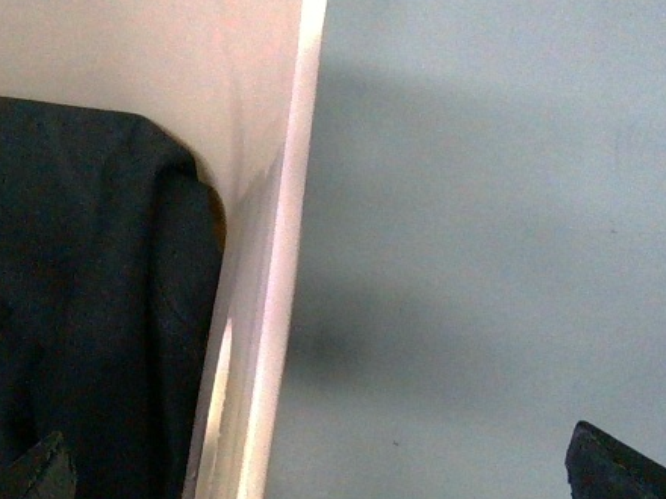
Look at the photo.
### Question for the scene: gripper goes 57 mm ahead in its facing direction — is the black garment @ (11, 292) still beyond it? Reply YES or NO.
YES

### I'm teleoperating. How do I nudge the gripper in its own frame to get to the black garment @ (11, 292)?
94 mm left, then 30 mm down, then 107 mm forward

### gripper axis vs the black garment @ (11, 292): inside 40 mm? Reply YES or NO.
NO

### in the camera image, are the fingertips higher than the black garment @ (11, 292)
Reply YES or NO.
NO

